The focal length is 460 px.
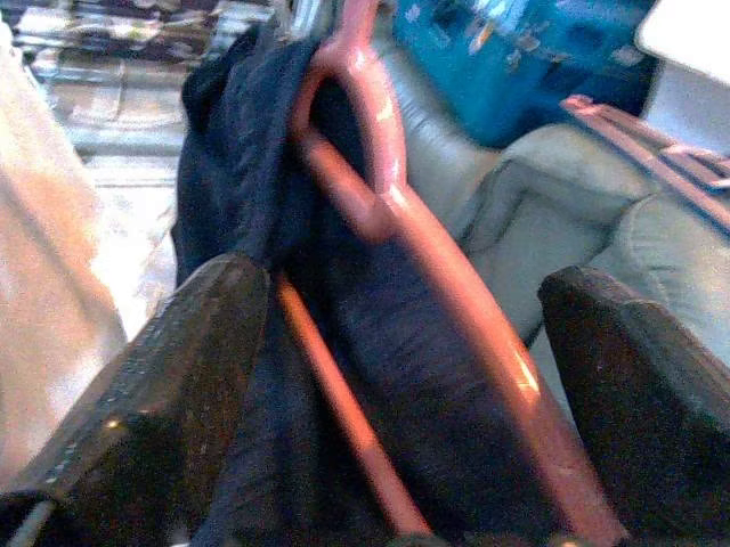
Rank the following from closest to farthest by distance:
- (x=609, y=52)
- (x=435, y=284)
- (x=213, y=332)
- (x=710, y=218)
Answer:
(x=213, y=332) < (x=435, y=284) < (x=710, y=218) < (x=609, y=52)

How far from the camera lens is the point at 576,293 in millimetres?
88

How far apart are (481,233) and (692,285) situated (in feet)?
1.137

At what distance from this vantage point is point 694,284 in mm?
471

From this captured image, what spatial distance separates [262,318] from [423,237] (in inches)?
1.88

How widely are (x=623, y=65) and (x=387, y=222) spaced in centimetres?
72.3

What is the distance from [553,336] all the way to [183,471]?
2.88 inches

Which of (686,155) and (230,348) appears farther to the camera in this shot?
(686,155)

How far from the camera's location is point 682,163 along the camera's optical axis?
1.904 ft

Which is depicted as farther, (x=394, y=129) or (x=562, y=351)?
(x=394, y=129)

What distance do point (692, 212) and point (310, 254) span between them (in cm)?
52.5

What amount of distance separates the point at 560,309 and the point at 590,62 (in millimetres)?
720

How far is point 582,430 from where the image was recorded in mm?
82

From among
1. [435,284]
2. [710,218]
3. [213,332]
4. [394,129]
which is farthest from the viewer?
[710,218]

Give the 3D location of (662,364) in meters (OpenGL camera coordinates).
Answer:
(0.042, -0.014, -0.066)

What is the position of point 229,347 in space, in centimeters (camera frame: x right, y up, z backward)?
(-2.2, -1.3, -7.5)

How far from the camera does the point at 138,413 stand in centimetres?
5.5

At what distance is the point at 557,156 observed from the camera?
2.043ft

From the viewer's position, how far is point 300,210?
0.166 metres

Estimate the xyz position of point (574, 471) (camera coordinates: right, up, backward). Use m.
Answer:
(0.036, -0.035, -0.080)

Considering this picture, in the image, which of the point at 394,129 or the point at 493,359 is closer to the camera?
the point at 493,359

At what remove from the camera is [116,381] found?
2.38 inches

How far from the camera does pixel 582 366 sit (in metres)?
0.084
